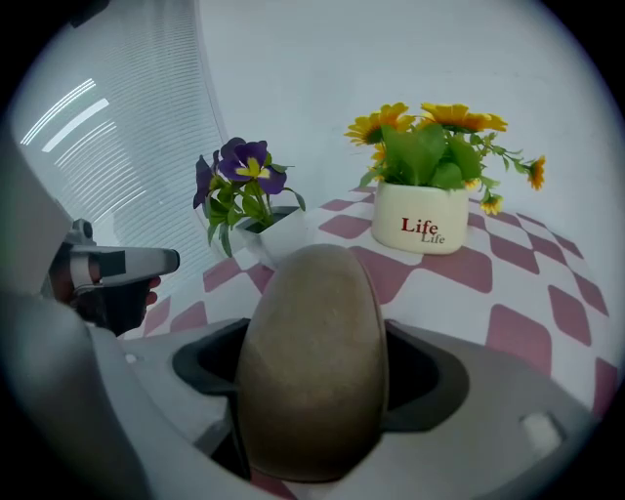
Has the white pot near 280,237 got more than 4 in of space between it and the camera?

yes

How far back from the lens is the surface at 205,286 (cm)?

19.3 cm

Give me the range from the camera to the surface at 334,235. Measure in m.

0.235 m

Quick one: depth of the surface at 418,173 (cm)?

12.0 cm

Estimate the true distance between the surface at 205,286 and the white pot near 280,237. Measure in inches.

5.9 in

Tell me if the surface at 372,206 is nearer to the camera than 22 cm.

no

